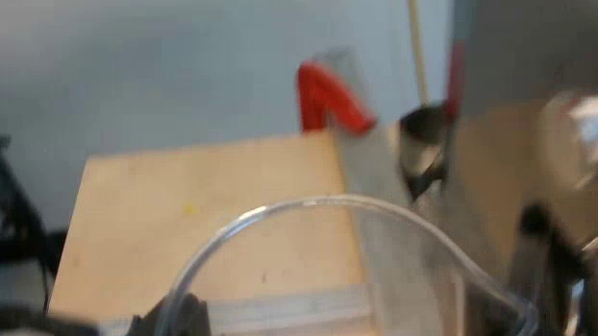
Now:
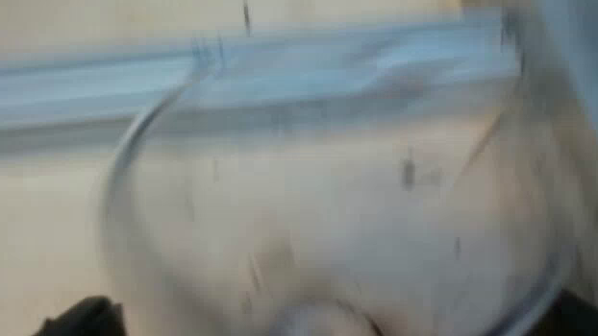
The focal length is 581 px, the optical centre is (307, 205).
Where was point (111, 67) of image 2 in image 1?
hidden
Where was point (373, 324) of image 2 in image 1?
out of view
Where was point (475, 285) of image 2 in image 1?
out of view
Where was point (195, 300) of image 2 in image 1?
out of view
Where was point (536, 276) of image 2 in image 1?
out of view
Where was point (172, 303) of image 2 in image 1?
out of view
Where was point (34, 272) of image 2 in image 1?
out of view
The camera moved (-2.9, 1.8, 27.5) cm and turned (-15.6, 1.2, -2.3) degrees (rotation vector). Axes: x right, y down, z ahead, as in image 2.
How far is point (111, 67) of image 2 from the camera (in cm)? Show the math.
In image 1: hidden, so can't triangulate
Depth by eye: about 20.2 cm
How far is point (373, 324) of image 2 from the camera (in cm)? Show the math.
In image 1: out of view, so can't triangulate
Depth by eye: about 17.7 cm
